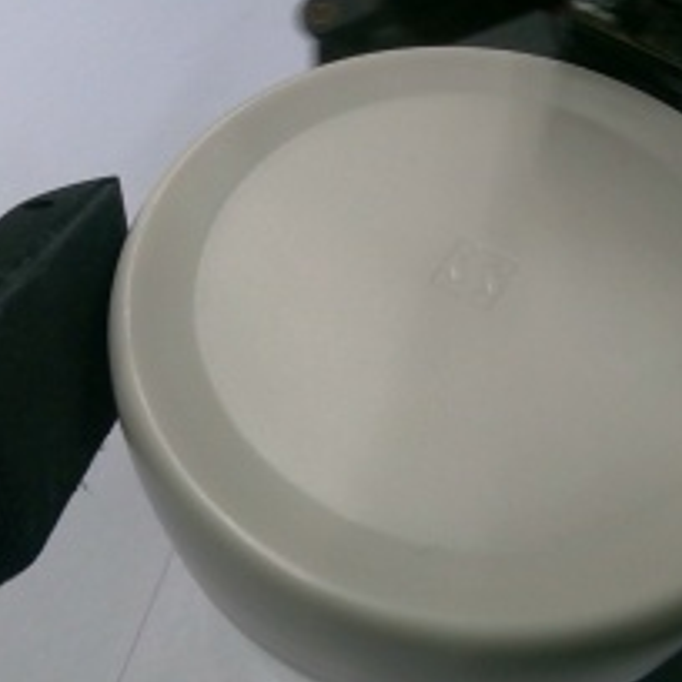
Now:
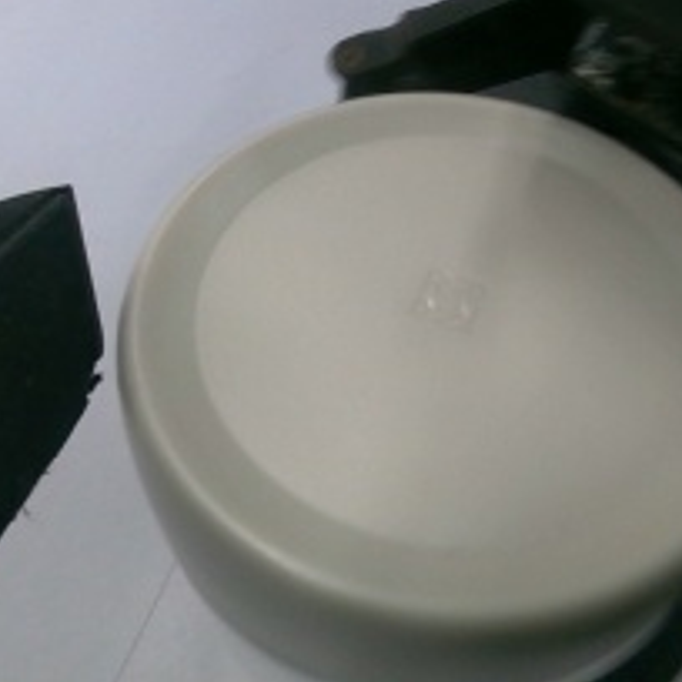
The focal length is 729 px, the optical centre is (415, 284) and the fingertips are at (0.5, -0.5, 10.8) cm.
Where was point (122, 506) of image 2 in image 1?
[112, 496]
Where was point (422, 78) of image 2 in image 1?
[399, 31]
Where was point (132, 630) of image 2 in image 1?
[135, 621]
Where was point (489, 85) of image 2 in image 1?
[470, 33]
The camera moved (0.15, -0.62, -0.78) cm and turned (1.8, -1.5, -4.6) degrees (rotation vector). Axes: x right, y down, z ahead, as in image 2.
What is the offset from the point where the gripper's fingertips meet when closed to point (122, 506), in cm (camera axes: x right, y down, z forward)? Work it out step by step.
In image 1: (112, 496)
Lens distortion: small
Corrected for the turn = (112, 496) rotated by (-1.8, 1.5, 4.6) degrees = (115, 494)
Shift in y = 494 - 506 = -12 px
Pixels from centre = 494 - 284 = 210 px
Depth = (focal length · move down - pixels from centre · move ahead) / shift = (729 · (-0.62) - 210 · (-0.78)) / (-12) = (-451.98 - (-163.8)) / (-12) = -288.18 / (-12) = 24.0 cm
Right of the camera = (x - centre x) · depth / focal length = (122 - 415) · 24.0 / 729 = -9.6 cm
Down from the camera = (y - centre y) · depth / focal length = (506 - 284) · 24.0 / 729 = 7.3 cm
Offset = (right, down, depth) - fingertips = (-9.6, 7.3, 24.0) - (0.5, -0.5, 10.8) = (-10.1, 7.8, 13.2) cm
Would closing now pinch that exact spot? no
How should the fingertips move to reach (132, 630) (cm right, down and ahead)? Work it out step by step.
In image 1: (135, 621)
Lens distortion: small
Corrected for the turn = (135, 621) rotated by (-1.8, 1.5, 4.6) degrees = (126, 623)
Shift in y = 623 - 630 = -7 px, too small to triangulate
Estimated depth ≈ 21.2 cm
Right of the camera ≈ -8.3 cm
Down from the camera ≈ 10.2 cm
Offset = (right, down, depth) - fingertips = (-8.3, 10.2, 21.2) - (0.5, -0.5, 10.8) = (-8.8, 10.7, 10.4) cm
Would closing now pinch that exact spot? no
